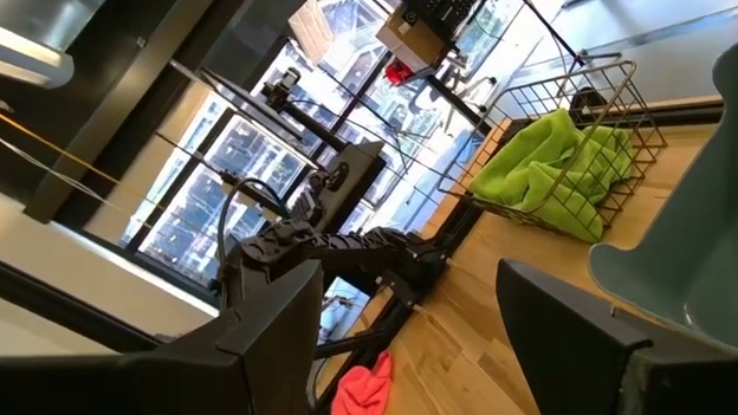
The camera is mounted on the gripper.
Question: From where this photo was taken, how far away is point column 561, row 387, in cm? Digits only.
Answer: 7.5

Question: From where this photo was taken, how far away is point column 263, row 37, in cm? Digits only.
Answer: 336.8

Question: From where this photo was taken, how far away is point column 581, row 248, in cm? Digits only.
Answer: 49.8

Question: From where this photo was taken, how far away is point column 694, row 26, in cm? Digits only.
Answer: 185.0

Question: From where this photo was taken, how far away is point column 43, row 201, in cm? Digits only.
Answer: 317.5

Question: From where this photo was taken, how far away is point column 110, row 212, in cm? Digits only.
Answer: 338.6

